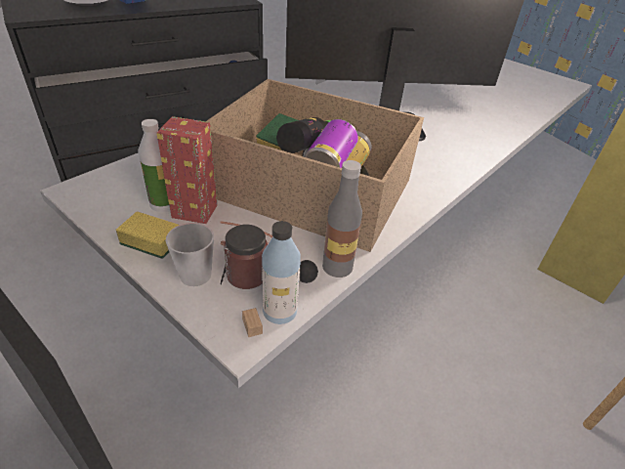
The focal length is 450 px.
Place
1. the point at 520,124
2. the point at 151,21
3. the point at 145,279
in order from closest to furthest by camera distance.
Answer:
the point at 145,279
the point at 520,124
the point at 151,21

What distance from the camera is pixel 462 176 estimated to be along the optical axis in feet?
3.829

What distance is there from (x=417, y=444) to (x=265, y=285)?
34.17 inches

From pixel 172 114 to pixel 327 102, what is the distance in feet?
3.188

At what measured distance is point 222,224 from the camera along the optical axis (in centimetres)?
96.3

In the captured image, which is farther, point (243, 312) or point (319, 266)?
point (319, 266)

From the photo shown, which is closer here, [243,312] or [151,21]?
[243,312]

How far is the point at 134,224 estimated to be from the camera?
34.83 inches

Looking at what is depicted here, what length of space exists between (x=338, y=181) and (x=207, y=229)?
0.256m

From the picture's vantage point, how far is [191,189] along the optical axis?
90.5 centimetres

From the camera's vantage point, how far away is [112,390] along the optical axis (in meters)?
1.376

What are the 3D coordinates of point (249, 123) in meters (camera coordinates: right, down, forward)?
(-0.154, -0.270, 1.108)

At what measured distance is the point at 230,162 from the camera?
0.942 m

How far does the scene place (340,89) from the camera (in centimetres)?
153.6

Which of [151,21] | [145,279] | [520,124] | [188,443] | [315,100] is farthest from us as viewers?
[151,21]

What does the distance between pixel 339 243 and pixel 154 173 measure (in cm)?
40.6

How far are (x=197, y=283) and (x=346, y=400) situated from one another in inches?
30.72

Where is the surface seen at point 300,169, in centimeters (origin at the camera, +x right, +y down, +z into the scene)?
(-2.4, -12.5, 87.7)

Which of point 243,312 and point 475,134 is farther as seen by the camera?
point 475,134

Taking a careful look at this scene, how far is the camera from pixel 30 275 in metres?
1.705

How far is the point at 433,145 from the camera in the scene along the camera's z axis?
1283 millimetres

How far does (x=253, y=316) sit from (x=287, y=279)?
0.099m

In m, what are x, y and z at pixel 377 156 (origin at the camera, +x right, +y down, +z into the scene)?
(0.161, -0.193, 1.128)
